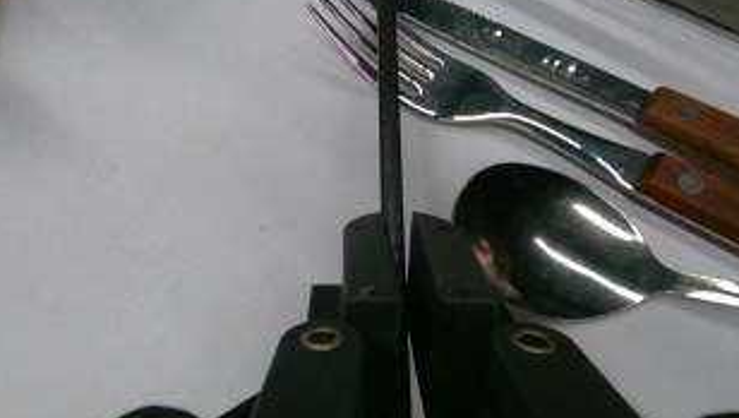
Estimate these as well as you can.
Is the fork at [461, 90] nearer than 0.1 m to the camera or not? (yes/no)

No

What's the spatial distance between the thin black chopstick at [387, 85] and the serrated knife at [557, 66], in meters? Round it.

Roughly 0.07 m

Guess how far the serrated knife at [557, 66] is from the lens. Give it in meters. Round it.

Roughly 0.16 m

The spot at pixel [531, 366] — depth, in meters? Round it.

Roughly 0.06 m

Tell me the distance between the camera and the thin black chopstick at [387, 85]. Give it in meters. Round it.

Roughly 0.12 m

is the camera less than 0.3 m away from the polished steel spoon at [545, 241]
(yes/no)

Yes

